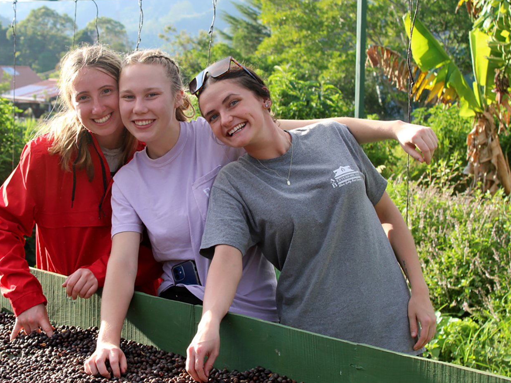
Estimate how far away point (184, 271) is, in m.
1.964
